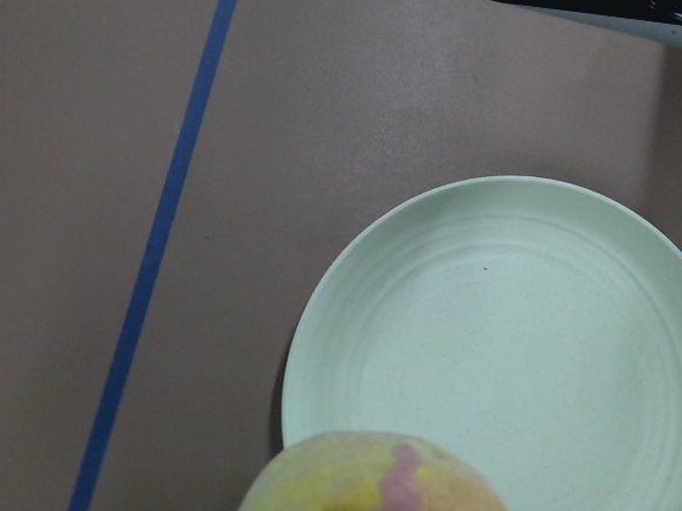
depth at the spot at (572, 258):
29.8 cm
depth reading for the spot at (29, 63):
29.9 cm
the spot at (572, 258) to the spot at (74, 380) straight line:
27.3 cm
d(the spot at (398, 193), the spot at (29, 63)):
21.7 cm
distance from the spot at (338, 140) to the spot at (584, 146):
14.2 cm
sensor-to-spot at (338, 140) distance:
30.7 cm
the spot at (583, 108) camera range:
31.9 cm
